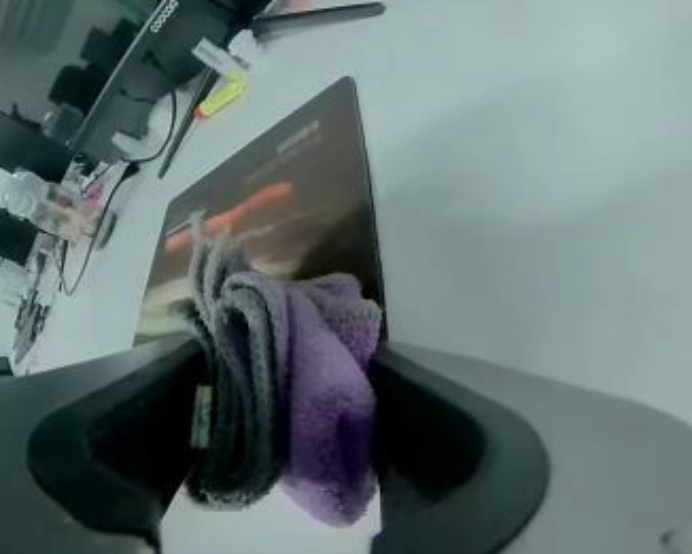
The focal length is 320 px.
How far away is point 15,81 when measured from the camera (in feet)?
0.725

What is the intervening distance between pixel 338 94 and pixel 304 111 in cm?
3.1

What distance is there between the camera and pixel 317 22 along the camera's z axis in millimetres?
217

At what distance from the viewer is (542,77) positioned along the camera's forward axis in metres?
0.106

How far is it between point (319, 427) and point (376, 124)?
13.8 cm

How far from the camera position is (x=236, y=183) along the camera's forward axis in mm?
223

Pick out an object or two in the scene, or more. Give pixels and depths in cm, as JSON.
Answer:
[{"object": "cloth", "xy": [317, 395], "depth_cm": 8.9}]

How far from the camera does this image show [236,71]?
286 millimetres

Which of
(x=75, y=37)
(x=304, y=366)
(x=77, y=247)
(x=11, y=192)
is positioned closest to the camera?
(x=304, y=366)

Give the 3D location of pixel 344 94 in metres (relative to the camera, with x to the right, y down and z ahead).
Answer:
(0.003, -0.109, 0.174)

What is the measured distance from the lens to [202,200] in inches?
9.91

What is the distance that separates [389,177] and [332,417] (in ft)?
0.329

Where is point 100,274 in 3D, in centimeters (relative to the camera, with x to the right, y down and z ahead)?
(-36.7, 1.8, 41.1)

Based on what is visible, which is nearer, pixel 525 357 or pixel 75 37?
pixel 525 357

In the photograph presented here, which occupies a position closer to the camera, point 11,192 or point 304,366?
point 304,366

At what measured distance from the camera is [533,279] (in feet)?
0.328

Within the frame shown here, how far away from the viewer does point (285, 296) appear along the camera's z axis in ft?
0.329

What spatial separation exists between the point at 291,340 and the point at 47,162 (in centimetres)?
124.6
